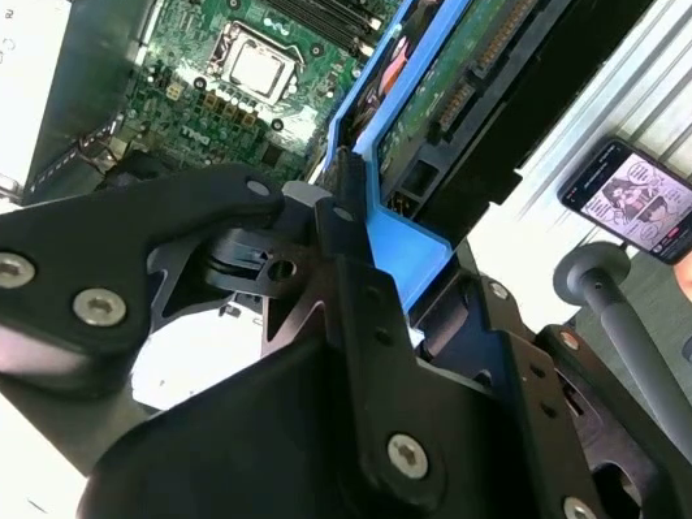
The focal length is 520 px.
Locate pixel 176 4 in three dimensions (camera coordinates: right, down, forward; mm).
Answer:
(-137, -205, 406)

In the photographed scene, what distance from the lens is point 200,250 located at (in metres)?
0.101

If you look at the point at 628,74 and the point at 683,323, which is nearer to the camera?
the point at 628,74

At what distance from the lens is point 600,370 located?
0.111 m

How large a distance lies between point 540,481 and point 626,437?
0.116 ft

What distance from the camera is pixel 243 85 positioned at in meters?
0.432

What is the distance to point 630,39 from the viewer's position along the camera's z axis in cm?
42.3

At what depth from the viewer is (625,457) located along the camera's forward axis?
0.095 m

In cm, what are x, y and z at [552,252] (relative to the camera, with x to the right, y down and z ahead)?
(21.9, -0.7, 54.2)

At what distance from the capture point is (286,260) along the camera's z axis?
108 millimetres

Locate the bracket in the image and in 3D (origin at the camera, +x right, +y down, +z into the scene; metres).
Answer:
(396,237), at (0.012, -0.006, 0.128)

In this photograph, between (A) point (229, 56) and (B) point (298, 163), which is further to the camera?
(B) point (298, 163)

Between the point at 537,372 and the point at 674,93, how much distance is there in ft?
1.533

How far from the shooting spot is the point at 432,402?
8.2cm

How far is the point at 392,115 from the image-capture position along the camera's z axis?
0.153 meters

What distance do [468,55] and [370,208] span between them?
0.140 feet

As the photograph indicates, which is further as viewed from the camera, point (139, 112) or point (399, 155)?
point (139, 112)
